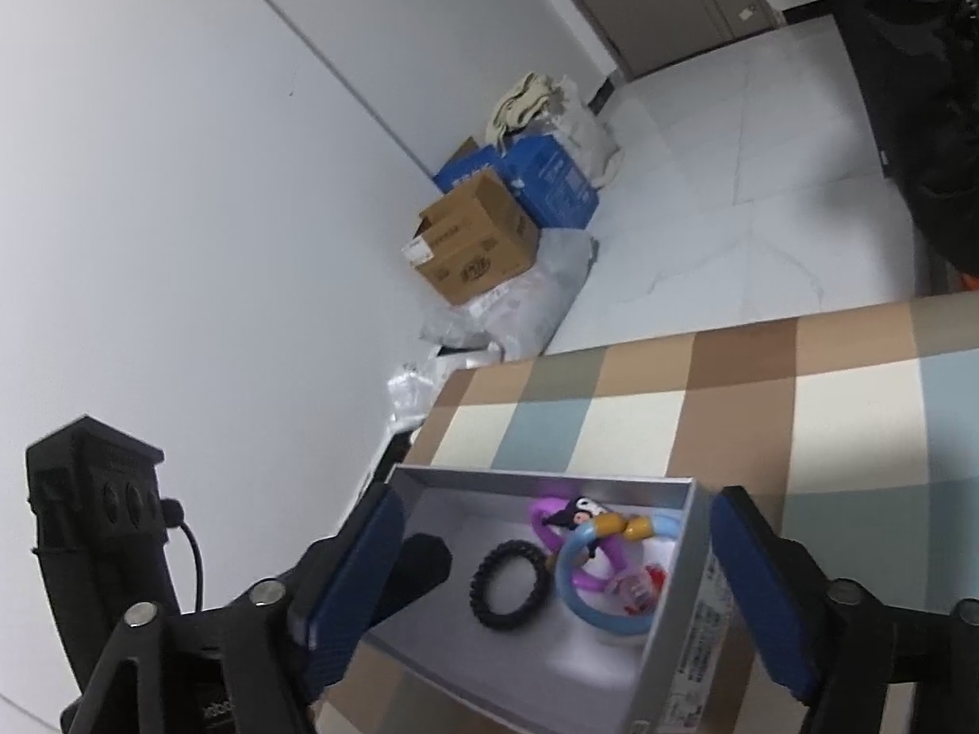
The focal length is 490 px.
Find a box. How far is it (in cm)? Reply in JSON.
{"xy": [473, 240], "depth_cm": 110.8}
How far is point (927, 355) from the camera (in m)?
0.179
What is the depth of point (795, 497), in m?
0.186
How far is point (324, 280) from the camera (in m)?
1.046
